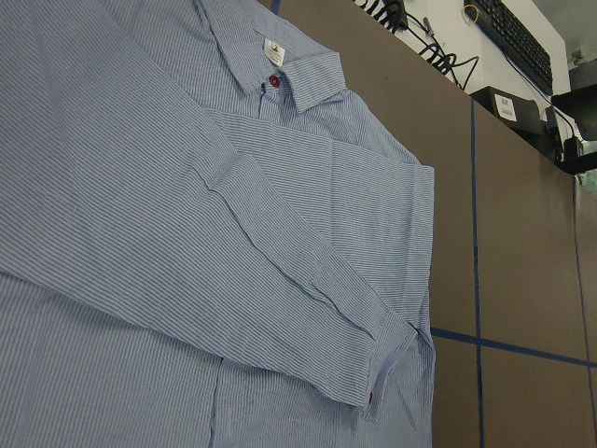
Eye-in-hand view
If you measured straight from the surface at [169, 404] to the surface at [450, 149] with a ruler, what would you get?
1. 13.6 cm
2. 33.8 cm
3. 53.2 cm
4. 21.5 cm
3
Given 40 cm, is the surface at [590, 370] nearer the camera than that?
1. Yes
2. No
2
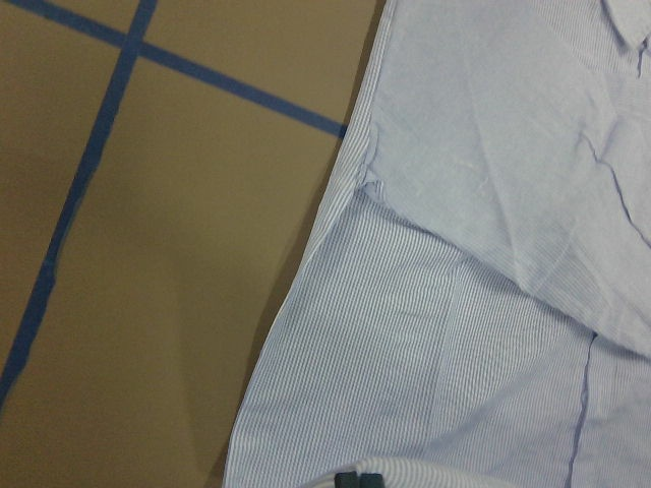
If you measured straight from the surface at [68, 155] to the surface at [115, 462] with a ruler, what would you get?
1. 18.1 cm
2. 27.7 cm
1
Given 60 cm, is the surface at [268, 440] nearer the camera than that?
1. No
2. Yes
2
